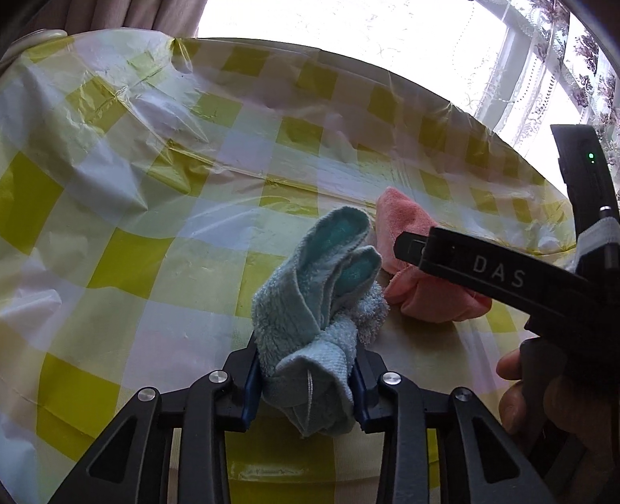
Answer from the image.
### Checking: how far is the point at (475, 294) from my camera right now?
Depth: 0.141 m.

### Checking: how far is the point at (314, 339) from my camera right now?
Depth: 0.080 m.

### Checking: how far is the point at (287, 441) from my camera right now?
Depth: 0.091 m.

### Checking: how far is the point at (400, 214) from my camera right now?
Depth: 0.175 m.

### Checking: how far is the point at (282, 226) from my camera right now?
Depth: 0.203 m.

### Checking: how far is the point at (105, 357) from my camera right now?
Depth: 0.090 m.

